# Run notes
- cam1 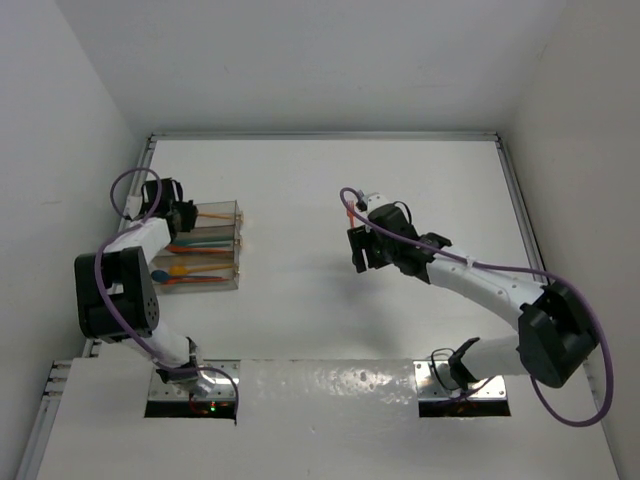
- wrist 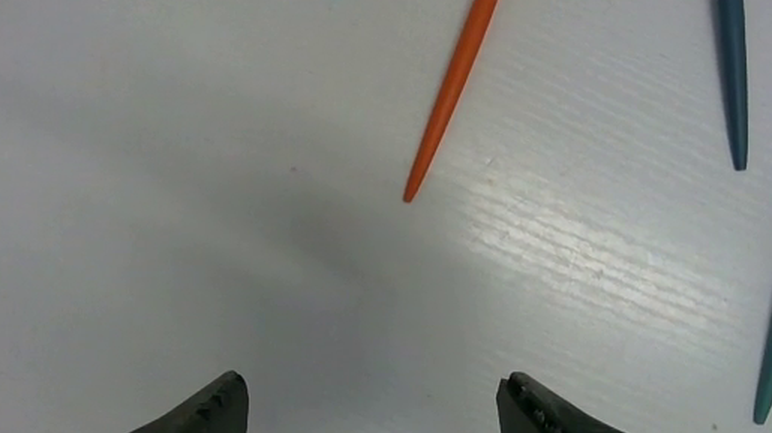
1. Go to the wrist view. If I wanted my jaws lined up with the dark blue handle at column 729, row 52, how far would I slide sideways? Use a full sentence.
The off-center distance of the dark blue handle at column 729, row 52 from the gripper centerline is 0.137 m to the right.
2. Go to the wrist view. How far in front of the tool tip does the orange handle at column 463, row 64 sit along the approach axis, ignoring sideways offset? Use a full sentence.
Depth-wise, along the approach, the orange handle at column 463, row 64 lies in front of the fingers by 0.134 m.
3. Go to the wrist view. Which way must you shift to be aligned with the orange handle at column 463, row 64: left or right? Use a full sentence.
For alignment with the orange handle at column 463, row 64, the direction of travel is right.
